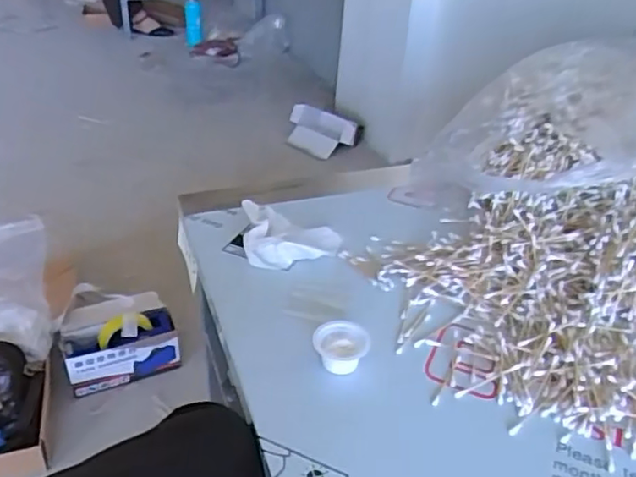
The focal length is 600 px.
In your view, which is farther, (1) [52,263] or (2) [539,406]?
(1) [52,263]

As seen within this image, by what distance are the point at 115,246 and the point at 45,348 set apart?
0.493 m

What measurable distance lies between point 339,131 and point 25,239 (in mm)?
1212

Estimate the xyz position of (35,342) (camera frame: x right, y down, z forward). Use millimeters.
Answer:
(-506, 187, 1056)

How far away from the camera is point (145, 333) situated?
1.115 m

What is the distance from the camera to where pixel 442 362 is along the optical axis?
1.979ft

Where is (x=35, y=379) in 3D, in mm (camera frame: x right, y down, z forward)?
(-490, 244, 1020)

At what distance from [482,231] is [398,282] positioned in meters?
0.133

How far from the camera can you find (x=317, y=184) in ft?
2.966

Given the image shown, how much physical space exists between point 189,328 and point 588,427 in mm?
907

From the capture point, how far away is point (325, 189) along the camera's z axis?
0.905 m

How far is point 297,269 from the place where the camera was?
726mm

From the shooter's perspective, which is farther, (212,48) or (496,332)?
(212,48)

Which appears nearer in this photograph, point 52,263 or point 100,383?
point 100,383

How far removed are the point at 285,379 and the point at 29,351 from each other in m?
0.648

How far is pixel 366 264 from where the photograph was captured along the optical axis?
2.390ft

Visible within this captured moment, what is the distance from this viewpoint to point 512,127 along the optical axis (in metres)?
0.786

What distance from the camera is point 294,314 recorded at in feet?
2.155

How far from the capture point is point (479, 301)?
672mm

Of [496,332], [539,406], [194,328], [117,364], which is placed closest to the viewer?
[539,406]

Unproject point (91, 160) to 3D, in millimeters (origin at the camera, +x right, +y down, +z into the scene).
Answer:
(-731, -253, 1912)

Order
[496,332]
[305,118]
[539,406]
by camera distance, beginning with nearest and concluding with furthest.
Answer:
[539,406] → [496,332] → [305,118]

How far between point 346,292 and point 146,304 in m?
0.644
